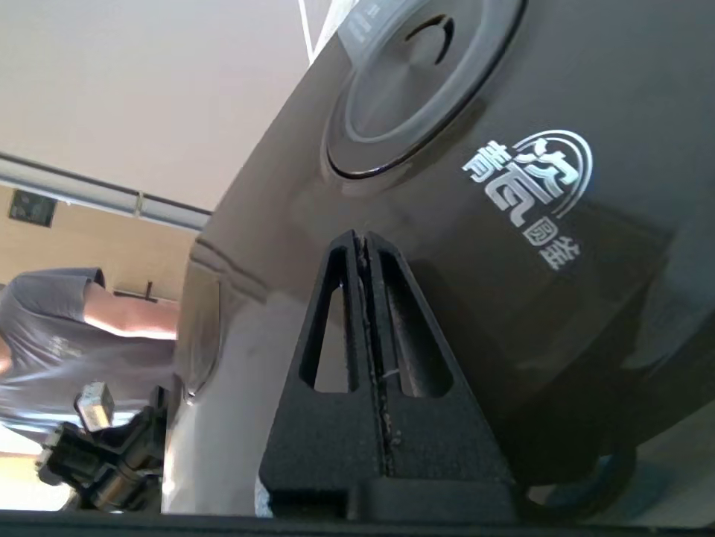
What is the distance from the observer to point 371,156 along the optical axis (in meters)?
0.17

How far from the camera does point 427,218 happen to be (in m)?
0.14

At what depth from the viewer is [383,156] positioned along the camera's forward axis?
0.16 meters

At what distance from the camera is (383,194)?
0.16 metres

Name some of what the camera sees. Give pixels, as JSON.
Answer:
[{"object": "round steam vent", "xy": [411, 83]}]

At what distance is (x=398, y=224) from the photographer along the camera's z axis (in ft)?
0.48
